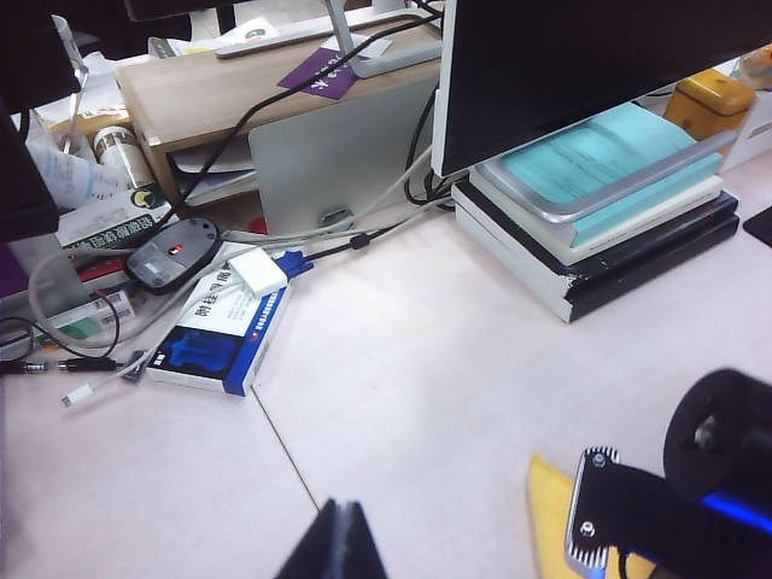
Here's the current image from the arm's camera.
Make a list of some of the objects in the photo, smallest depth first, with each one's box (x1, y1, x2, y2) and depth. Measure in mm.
black monitor: [433, 0, 772, 175], 453 mm
white cable: [28, 248, 134, 344], 505 mm
white cable: [62, 281, 242, 408], 512 mm
black monitor: [0, 0, 80, 241], 518 mm
blue and white box: [147, 264, 292, 396], 548 mm
black book: [454, 182, 738, 322], 586 mm
white power adapter: [228, 247, 288, 297], 601 mm
teal book: [498, 104, 723, 246], 636 mm
wooden monitor stand: [116, 25, 439, 203], 651 mm
white cable: [221, 228, 373, 246], 651 mm
yellow container: [665, 69, 755, 140], 707 mm
white cable: [263, 198, 452, 250], 709 mm

